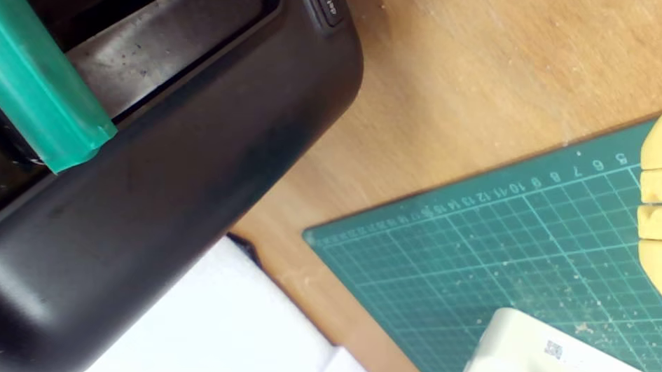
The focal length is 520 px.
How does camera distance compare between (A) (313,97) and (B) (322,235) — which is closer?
(A) (313,97)

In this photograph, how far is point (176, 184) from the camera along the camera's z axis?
223mm

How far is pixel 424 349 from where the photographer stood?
566mm

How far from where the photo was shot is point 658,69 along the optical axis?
0.862 feet

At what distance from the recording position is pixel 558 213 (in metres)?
0.35

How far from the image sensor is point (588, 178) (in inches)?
12.62

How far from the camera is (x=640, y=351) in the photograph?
38.6 centimetres

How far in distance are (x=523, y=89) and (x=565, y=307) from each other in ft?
0.62

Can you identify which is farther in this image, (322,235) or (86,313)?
(322,235)

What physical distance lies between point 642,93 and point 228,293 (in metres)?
0.49

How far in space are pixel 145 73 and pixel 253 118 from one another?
0.06 meters

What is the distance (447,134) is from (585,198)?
0.10 metres

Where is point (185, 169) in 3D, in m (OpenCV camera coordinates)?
(-0.061, -0.007, 0.226)

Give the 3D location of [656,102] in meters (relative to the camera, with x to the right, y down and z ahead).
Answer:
(0.170, -0.044, 0.273)

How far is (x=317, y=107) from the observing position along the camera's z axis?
0.29 metres

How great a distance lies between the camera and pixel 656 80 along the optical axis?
26.7cm

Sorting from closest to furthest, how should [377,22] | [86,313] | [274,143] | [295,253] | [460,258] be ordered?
[86,313] < [274,143] < [377,22] < [460,258] < [295,253]

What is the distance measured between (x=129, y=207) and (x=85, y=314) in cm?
4.3

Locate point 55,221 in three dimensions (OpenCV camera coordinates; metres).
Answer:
(-0.094, 0.012, 0.185)

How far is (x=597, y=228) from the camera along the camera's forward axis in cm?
33.9

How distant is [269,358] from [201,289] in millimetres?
120

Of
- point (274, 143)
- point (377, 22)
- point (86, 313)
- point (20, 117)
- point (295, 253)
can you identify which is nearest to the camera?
point (20, 117)

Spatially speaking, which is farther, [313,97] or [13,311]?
[313,97]
